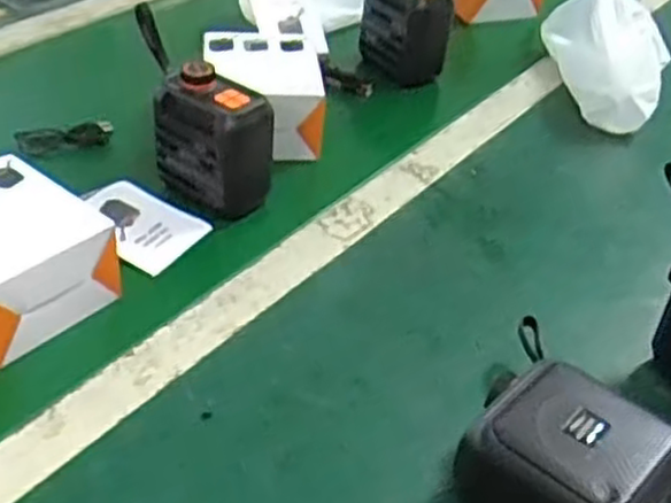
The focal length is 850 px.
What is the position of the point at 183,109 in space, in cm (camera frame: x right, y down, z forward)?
(-10.9, -10.2, 60.8)

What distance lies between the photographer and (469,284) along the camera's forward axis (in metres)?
0.602

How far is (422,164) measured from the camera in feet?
2.330

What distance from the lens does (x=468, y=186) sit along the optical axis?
2.259ft

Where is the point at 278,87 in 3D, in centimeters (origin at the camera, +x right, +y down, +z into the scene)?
(-4.5, -13.0, 67.9)

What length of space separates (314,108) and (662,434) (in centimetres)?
37.4

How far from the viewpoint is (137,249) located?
0.602 meters

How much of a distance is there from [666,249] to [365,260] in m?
0.219

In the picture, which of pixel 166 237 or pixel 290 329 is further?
pixel 166 237

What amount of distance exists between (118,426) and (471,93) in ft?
2.123

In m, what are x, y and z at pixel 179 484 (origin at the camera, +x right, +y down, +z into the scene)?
(-0.082, 0.123, 0.446)

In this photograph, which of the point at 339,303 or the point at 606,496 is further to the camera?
the point at 339,303

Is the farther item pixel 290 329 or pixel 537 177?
pixel 537 177

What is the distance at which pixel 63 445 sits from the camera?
17.89 inches

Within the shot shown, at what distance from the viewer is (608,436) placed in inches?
16.77

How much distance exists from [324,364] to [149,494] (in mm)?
139

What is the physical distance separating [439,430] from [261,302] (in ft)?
0.483

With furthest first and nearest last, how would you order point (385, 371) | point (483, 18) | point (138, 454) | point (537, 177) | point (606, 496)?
1. point (483, 18)
2. point (537, 177)
3. point (385, 371)
4. point (138, 454)
5. point (606, 496)

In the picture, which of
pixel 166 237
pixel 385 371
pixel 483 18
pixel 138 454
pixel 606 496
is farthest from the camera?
pixel 483 18

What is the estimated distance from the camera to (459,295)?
0.593m

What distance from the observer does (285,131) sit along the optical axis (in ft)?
2.264

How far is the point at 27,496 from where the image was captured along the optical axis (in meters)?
0.427

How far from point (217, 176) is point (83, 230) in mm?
123
